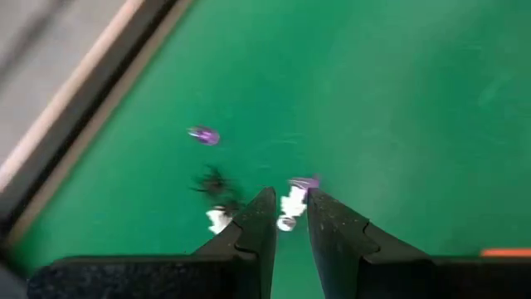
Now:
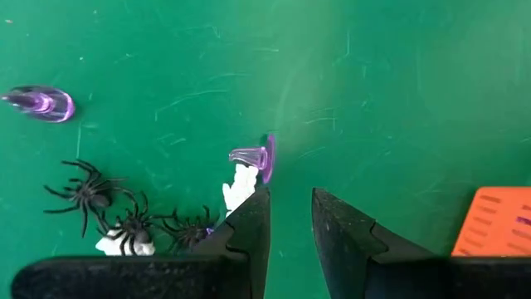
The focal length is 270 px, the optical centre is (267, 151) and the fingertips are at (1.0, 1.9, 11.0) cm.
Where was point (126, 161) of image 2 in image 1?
[234, 171]
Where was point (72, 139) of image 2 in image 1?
[212, 154]
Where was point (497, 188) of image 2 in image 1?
[500, 249]
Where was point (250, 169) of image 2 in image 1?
[300, 191]
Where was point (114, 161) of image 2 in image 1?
[229, 170]
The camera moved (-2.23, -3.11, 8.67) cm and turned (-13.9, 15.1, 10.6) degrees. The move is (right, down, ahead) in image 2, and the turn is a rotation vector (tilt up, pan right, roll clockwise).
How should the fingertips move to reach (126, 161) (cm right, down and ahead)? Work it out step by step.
In image 1: (234, 171)
Lens distortion: small
Without the rotation = (234, 171) rotated by (13.9, -15.1, -10.6) degrees = (155, 117)
Shift in y = 117 - 161 = -44 px
Pixels from centre = 117 - 151 = -34 px
Depth = (focal length * move down - pixels from centre * move ahead) / shift = (270 * (-3.11) - (-34) * 8.67) / (-44) = (-839.7 - (-294.78)) / (-44) = -544.92 / (-44) = 12.4 cm
Right of the camera = (x - centre x) * depth / focal length = (126 - 267) * 12.4 / 270 = -6.5 cm
Down from the camera = (y - centre y) * depth / focal length = (161 - 151) * 12.4 / 270 = 0.5 cm
Offset = (right, down, depth) - fingertips = (-6.5, 0.5, 12.4) - (1.0, 1.9, 11.0) = (-7.5, -1.4, 1.4) cm
Would closing now pinch that exact spot? no
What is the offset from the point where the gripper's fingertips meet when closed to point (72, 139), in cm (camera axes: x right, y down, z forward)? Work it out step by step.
In image 1: (212, 154)
Lens distortion: small
Without the rotation = (212, 154) rotated by (13.9, -15.1, -10.6) degrees = (125, 103)
Shift in x = 125 - 72 = 53 px
Pixels from centre = 125 - 267 = -142 px
Depth = (focal length * move right - pixels from centre * move ahead) / shift = (270 * (-2.23) - (-142) * 8.67) / 53 = (-602.1 - (-1231.14)) / 53 = 629.04 / 53 = 11.9 cm
Right of the camera ≈ -8.8 cm
Down from the camera ≈ -0.6 cm
Offset = (right, down, depth) - fingertips = (-8.8, -0.6, 11.9) - (1.0, 1.9, 11.0) = (-9.8, -2.5, 0.9) cm
Would closing now pinch that exact spot? no
